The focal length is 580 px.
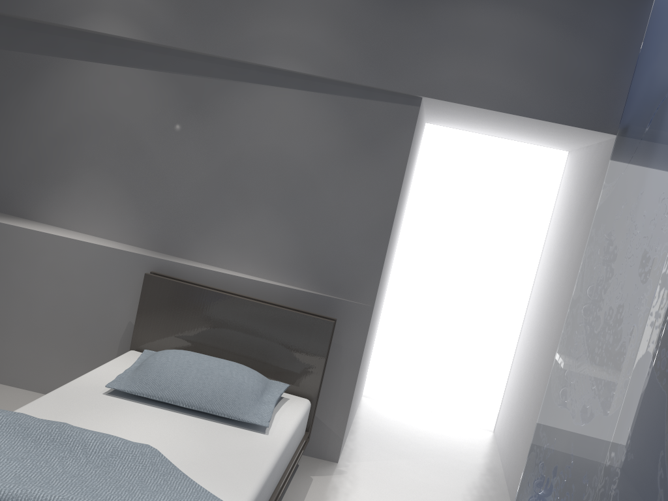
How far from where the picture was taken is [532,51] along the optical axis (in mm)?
2780

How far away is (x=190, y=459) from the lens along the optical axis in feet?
6.90

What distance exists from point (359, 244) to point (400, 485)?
4.28ft

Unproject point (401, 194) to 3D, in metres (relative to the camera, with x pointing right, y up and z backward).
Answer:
(0.36, 0.30, -3.09)

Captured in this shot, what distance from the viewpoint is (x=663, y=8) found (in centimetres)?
251

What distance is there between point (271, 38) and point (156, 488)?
2.16 m

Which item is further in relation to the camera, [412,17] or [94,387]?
[412,17]

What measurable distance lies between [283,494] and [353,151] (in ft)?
5.67

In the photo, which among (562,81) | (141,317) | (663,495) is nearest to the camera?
(663,495)

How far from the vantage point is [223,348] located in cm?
297

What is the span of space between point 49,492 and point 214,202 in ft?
6.16

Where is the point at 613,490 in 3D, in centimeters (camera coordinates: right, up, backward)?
(86, -74, -178)

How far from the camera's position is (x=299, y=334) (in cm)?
291

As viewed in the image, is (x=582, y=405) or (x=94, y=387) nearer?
(x=582, y=405)

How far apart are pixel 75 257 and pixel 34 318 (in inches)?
16.6

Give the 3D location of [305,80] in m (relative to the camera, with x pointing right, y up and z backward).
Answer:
(-0.15, 0.88, -3.00)

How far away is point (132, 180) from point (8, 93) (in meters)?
0.90

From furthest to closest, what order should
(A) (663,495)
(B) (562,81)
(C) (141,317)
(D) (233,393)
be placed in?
(C) (141,317) → (B) (562,81) → (D) (233,393) → (A) (663,495)

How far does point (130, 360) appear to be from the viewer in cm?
287

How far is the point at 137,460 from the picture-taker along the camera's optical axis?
1.93m

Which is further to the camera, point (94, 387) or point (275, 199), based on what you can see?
point (275, 199)

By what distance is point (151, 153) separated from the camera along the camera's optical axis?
3182 millimetres

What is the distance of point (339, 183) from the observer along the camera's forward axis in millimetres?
3021
